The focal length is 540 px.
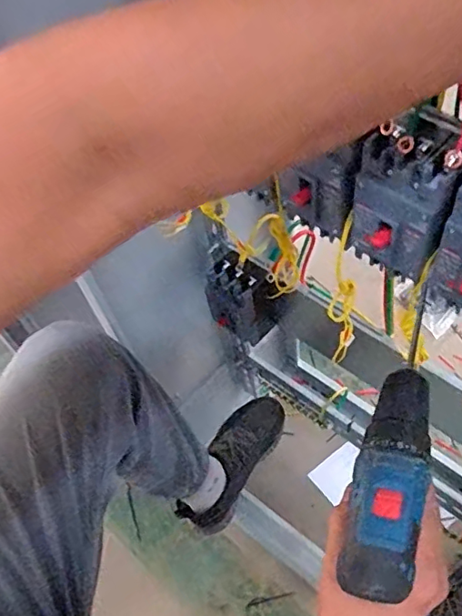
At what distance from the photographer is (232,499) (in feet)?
3.142

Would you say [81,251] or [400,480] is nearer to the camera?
[81,251]

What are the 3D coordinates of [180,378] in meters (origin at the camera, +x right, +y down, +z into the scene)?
(-0.087, 0.136, 1.025)

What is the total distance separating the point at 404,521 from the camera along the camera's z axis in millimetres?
299

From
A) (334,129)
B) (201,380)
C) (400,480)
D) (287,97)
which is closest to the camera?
(287,97)

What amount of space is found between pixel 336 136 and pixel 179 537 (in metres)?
1.114

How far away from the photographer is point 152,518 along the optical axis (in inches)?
48.25

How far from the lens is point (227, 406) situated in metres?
1.186

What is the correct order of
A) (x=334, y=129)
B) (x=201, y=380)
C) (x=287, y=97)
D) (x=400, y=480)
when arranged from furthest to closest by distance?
(x=201, y=380) → (x=400, y=480) → (x=334, y=129) → (x=287, y=97)

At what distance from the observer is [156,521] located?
48.18 inches

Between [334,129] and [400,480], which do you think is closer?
[334,129]

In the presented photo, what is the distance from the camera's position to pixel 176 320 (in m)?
0.959

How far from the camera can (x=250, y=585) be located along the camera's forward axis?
109.4 cm

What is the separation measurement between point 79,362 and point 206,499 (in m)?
0.423

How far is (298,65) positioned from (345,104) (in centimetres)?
3.0

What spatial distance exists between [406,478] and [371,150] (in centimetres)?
25.3

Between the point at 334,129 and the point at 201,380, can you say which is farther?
the point at 201,380

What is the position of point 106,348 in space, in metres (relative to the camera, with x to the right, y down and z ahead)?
(-0.132, 0.049, 0.632)

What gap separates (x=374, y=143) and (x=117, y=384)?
0.376 meters

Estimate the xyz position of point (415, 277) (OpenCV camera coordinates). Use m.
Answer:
(0.165, -0.026, 0.465)

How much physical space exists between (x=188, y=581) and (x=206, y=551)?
71 mm

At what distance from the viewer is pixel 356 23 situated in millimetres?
240

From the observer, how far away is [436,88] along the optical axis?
10.68 inches
